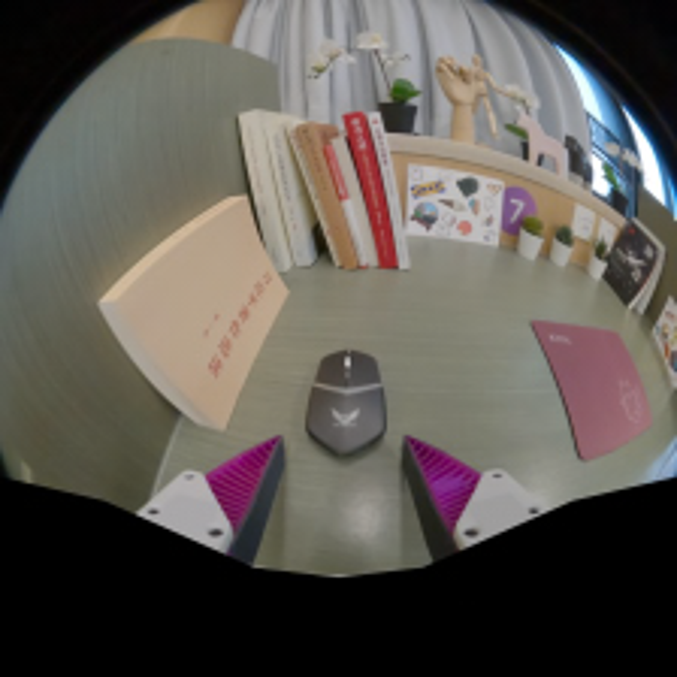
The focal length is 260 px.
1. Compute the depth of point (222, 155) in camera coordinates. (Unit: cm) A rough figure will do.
~24 cm
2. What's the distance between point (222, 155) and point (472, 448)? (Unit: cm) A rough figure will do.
~41 cm
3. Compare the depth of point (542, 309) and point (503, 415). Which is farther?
Point (542, 309)
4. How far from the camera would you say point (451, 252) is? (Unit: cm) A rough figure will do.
~45 cm
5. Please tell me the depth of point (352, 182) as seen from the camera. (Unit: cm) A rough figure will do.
~32 cm
